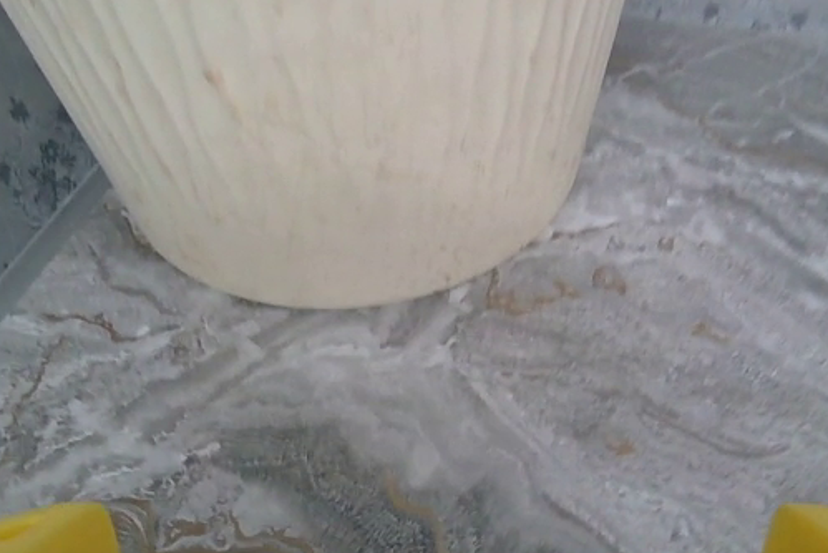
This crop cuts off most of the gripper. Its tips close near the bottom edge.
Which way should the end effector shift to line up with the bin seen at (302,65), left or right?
left
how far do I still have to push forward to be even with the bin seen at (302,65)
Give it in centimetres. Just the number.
10.8
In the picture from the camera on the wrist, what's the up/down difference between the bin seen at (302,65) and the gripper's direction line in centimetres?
up: 5.3
